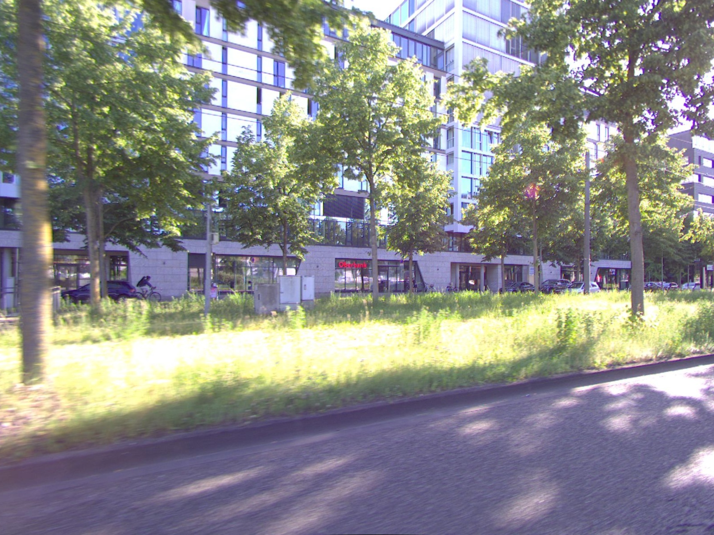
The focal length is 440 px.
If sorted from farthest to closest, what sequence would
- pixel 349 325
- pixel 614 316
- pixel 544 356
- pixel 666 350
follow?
pixel 349 325 > pixel 614 316 > pixel 666 350 > pixel 544 356

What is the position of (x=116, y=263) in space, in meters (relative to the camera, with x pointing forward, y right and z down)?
(38.61, -20.51, -0.29)

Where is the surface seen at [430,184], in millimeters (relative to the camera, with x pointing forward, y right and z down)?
(34640, 5829, -6325)

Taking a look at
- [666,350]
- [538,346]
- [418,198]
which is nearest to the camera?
[538,346]

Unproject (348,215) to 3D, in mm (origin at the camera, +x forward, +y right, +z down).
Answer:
(46310, -858, -5265)

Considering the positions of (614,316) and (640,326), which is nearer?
(640,326)

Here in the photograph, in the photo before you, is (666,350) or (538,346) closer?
(538,346)

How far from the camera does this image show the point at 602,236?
49.3 metres

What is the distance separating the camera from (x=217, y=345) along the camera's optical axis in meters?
7.20

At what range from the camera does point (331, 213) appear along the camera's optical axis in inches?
1791

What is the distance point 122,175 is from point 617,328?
47.3 ft

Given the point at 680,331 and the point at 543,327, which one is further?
the point at 680,331

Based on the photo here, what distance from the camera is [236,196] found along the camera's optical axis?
27.7 metres

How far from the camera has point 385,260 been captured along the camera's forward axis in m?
47.8

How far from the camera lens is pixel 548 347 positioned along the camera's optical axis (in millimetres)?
6731

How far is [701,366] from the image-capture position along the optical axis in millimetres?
6734

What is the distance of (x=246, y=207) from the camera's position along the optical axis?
1054 inches

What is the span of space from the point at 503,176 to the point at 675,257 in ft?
129

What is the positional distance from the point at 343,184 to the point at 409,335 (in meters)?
38.4

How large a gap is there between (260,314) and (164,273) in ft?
91.9

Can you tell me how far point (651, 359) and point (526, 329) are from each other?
190cm

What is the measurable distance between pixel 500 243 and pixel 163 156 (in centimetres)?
3016

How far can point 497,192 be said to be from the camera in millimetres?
23790
